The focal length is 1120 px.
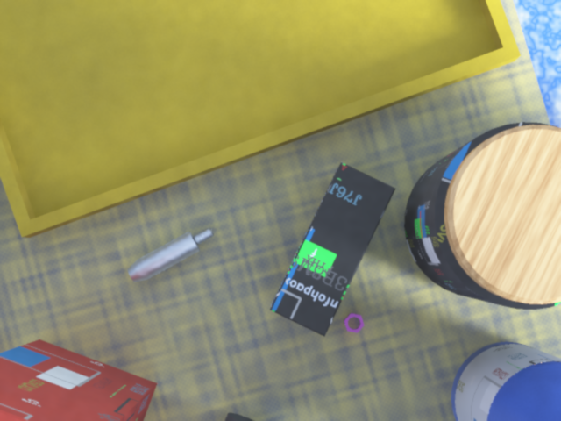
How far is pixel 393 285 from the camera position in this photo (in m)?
0.609

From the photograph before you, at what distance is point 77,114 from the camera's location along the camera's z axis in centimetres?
61.1

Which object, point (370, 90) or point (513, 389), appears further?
point (370, 90)

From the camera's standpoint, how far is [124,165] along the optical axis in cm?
61.0

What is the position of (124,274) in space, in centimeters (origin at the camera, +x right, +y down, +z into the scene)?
(-8.5, 3.5, 61.1)

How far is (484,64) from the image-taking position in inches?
23.40

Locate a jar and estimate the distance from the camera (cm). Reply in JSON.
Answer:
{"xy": [493, 217], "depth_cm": 45.7}

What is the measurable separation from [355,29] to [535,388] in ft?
0.765

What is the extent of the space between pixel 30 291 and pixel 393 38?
0.791 ft

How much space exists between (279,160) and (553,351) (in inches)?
7.12

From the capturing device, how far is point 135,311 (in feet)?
2.002

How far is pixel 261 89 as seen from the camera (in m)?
0.611

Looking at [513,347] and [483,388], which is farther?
[513,347]

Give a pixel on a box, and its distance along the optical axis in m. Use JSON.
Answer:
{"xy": [332, 249], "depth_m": 0.534}

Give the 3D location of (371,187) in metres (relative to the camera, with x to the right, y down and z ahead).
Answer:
(0.043, -0.011, 0.535)

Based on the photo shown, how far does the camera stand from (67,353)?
0.599 metres

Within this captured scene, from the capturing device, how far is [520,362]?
1.691 feet

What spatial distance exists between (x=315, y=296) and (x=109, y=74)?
17.7 cm
